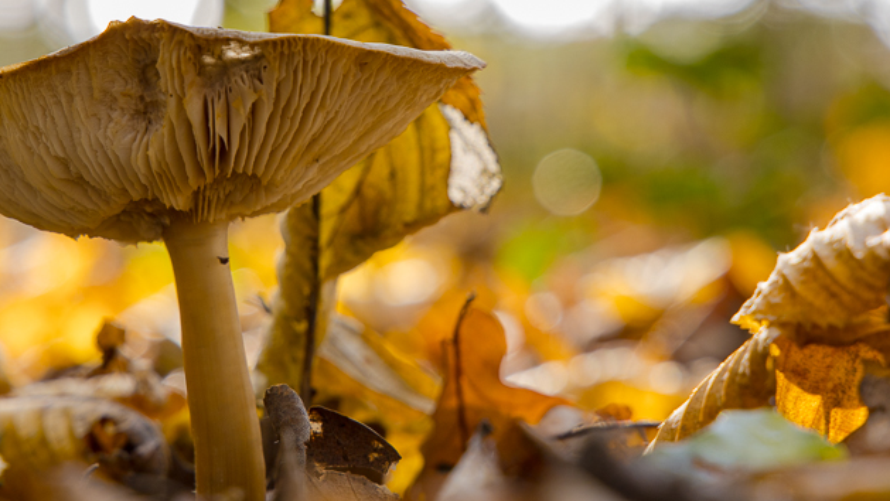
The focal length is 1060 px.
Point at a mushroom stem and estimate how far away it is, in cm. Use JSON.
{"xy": [217, 371], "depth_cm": 12.7}
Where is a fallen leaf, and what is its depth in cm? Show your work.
Location: (382, 177)
Opposite edges: (293, 385), (399, 3)
Apparent size = sqrt((399 - 293)^2 + (385 - 3)^2) = 396 px
Actual size: about 5.8 cm
Depth = focal length * actual size / apparent size = 1060 * 5.8 / 396 = 15.5 cm
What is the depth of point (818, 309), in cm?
11.3
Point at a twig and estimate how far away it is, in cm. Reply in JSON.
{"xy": [317, 288], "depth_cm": 15.7}
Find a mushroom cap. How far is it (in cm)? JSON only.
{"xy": [174, 125], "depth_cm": 11.4}
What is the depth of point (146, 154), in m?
0.116
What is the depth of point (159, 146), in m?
0.115
